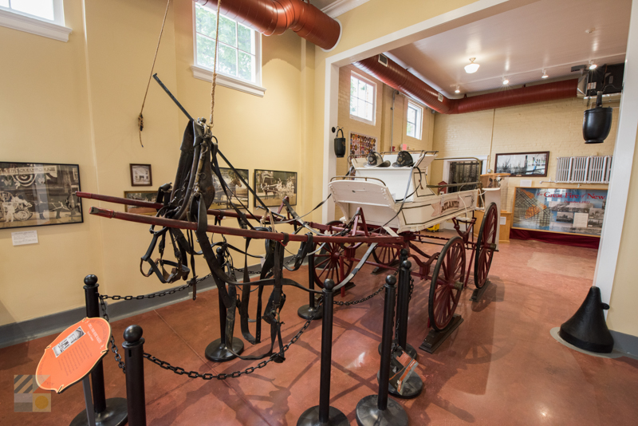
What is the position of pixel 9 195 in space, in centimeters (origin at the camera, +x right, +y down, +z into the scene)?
(-310, -17, 276)

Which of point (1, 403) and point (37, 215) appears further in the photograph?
point (37, 215)

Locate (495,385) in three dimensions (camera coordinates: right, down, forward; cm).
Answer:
(155, 152, 242)

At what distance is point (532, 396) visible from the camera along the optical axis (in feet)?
7.56

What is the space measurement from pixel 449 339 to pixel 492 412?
1015 millimetres

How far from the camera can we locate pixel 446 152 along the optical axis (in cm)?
1031

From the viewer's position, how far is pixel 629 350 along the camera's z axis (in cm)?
283

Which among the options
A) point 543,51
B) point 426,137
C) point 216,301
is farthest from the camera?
point 426,137

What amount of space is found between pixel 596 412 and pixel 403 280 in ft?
5.95

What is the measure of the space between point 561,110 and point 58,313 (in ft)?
39.1

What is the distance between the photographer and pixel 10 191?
109 inches

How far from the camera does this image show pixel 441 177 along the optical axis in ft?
34.1

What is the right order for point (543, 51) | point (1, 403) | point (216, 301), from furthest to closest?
point (543, 51)
point (216, 301)
point (1, 403)

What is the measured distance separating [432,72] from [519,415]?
8.00m

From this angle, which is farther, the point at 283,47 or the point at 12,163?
the point at 283,47

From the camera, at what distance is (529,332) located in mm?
3295

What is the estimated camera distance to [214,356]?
8.73 ft

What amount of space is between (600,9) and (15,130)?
862 cm

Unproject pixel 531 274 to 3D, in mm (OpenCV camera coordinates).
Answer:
(4132, 1186, 5348)

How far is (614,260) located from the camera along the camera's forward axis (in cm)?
280

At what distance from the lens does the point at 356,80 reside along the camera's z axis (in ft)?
23.4

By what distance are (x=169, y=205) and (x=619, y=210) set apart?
4065mm

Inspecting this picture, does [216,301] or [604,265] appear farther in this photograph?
[216,301]
